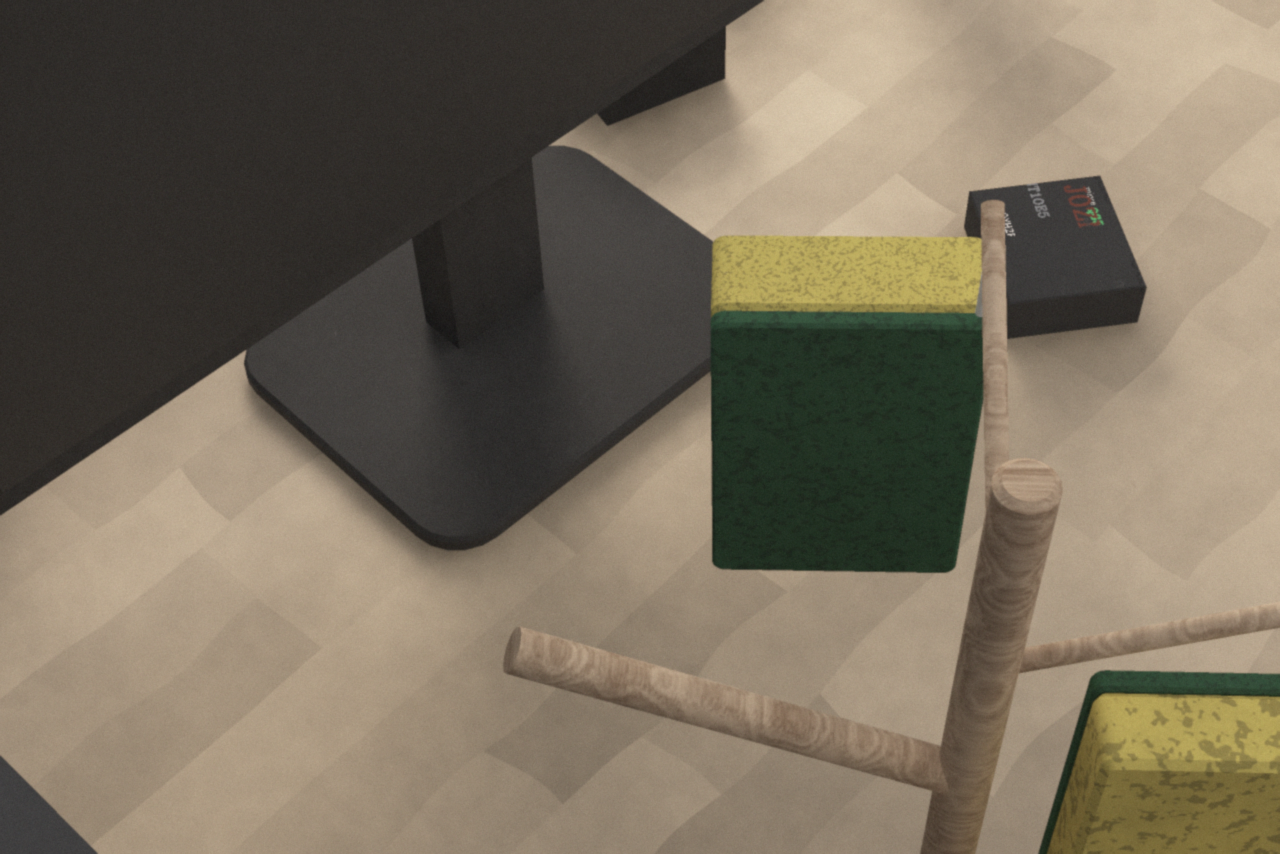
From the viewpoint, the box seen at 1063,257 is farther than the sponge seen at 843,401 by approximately 40.1 cm.
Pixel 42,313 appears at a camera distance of 70.7 cm.
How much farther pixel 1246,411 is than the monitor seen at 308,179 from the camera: 13.9 cm.
